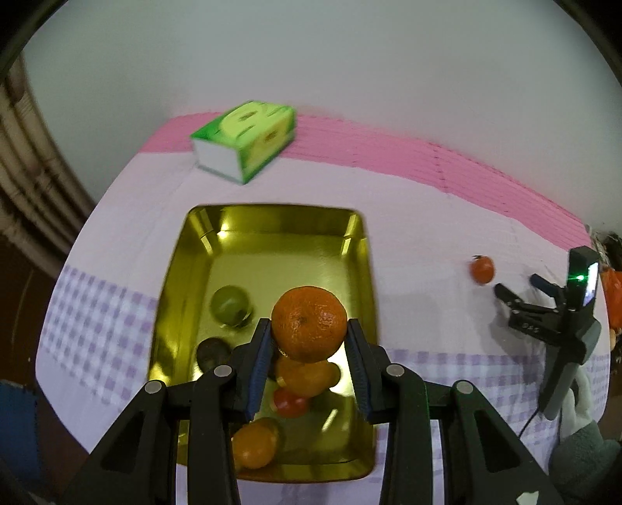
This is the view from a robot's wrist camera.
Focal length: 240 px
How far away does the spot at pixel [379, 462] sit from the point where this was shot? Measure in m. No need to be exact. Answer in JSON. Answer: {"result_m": 0.15}
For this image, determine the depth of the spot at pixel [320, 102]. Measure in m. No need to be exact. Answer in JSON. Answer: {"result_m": 0.37}
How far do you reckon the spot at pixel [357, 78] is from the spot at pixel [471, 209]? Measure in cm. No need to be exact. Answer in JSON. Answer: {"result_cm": 29}
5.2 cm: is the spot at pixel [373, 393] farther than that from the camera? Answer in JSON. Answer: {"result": true}
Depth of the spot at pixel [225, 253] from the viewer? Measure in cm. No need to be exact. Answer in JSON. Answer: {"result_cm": 24}
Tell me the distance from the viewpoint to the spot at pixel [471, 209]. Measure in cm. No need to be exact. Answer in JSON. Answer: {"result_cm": 31}
